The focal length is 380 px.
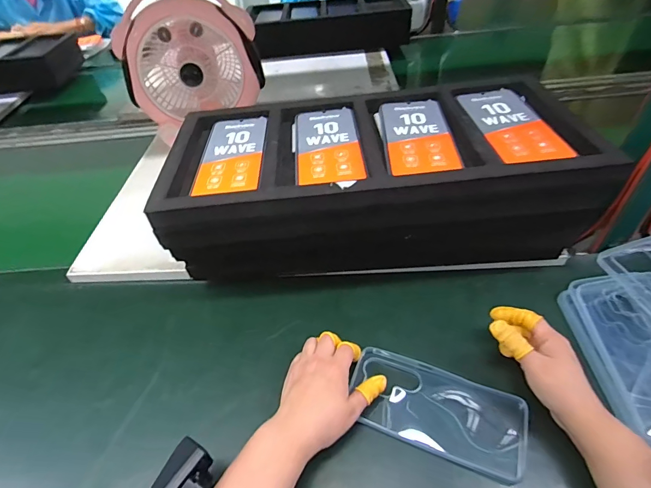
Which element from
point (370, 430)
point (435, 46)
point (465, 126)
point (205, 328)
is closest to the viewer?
point (370, 430)

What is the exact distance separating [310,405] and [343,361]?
58mm

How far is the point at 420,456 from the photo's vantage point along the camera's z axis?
377mm

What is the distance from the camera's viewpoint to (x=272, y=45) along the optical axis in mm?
1115

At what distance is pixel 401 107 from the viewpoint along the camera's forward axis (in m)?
0.504

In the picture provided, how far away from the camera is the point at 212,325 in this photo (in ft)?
1.633

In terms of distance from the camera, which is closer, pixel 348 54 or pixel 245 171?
pixel 245 171

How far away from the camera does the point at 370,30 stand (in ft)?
3.483

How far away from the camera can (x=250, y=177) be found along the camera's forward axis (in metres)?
0.421

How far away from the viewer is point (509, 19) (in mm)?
1620

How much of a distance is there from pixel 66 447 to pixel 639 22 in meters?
1.839

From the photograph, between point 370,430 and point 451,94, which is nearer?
point 370,430

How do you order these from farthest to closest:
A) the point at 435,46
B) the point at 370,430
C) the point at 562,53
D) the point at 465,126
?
the point at 562,53 → the point at 435,46 → the point at 465,126 → the point at 370,430

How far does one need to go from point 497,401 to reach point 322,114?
397mm

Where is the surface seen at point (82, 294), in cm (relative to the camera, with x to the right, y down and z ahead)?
(-35.6, 7.4, 54.4)

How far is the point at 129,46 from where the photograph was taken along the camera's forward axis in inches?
25.24

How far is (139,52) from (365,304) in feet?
1.929

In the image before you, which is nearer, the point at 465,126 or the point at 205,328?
the point at 465,126

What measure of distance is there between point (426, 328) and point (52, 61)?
128.0 cm

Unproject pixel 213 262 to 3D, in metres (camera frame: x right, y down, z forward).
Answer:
(-0.145, 0.023, 0.483)

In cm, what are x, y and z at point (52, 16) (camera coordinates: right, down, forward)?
(-111.7, -93.0, 147.7)

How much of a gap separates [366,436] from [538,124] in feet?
1.307

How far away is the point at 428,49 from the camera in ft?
4.020
